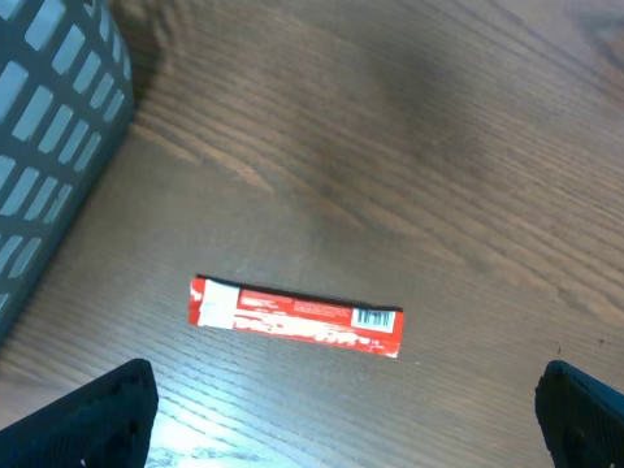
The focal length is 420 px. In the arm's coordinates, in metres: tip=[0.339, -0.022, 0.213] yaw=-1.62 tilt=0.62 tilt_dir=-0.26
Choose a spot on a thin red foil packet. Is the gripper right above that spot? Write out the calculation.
Thin red foil packet: pixel (232, 306)
Going straight down, the gripper lands at: (297, 325)
Offset right in the image ≈ -0.049 m
Offset up in the image ≈ 0.014 m
Image right, in the arm's axes = (cos(yaw), sin(yaw)) = (cos(-1.62), sin(-1.62)) = (-0.049, -0.999)
Image up, in the arm's axes = (-sin(yaw), cos(yaw)) = (0.999, -0.049)
Move = offset right · image right + offset up · image up = -0.049 · (-0.049, -0.999) + 0.014 · (0.999, -0.049) = (0.016, 0.048) m
New position = tip + move = (0.339, -0.022) + (0.016, 0.048) = (0.355, 0.026) m
Distance to move = √(0.016² + 0.048²) = 0.051 m
Lined up (within 0.02 m)? 0.051 ≥ 0.02, so no
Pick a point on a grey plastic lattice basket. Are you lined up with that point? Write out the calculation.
Grey plastic lattice basket: pixel (30, 90)
Going straight down, the gripper lands at: (297, 325)
Offset right in the image ≈ -0.133 m
Offset up in the image ≈ 0.115 m
Image right, in the arm's axes = (cos(yaw), sin(yaw)) = (cos(-1.62), sin(-1.62)) = (-0.049, -0.999)
Image up, in the arm's axes = (-sin(yaw), cos(yaw)) = (0.999, -0.049)
Move = offset right · image right + offset up · image up = -0.133 · (-0.049, -0.999) + 0.115 · (0.999, -0.049) = (0.121, 0.127) m
New position = tip + move = (0.339, -0.022) + (0.121, 0.127) = (0.460, 0.105) m
Distance to move = √(0.121² + 0.127²) = 0.175 m
Lined up (within 0.02 m)? 0.175 ≥ 0.02, so no
